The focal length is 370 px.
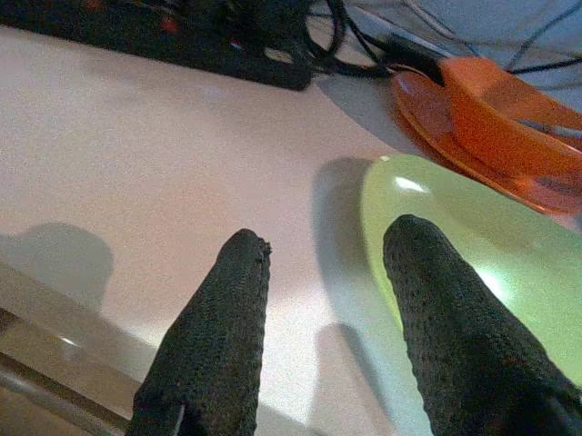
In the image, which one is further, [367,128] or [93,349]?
[367,128]

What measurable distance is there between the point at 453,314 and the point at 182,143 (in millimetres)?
186

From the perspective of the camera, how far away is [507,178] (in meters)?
0.326

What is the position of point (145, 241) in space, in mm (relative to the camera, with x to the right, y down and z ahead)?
(-63, 8, 158)

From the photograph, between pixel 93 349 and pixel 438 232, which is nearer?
pixel 438 232

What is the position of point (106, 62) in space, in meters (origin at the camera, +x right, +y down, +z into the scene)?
(-0.126, -0.110, 0.248)

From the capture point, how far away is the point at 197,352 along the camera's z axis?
0.060 metres

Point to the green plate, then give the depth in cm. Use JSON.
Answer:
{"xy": [516, 259], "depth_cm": 25.8}

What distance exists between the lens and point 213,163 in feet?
0.687

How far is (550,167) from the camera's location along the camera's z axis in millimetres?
297

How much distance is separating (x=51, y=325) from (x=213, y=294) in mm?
104

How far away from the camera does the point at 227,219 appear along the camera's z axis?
0.183 metres

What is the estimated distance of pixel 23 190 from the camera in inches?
6.06

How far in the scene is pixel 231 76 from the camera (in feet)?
0.985

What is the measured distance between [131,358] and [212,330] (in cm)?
9.0

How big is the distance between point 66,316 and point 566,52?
1.930 feet

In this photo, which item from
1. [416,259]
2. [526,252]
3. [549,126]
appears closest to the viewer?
[416,259]

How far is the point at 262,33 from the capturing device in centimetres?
29.0
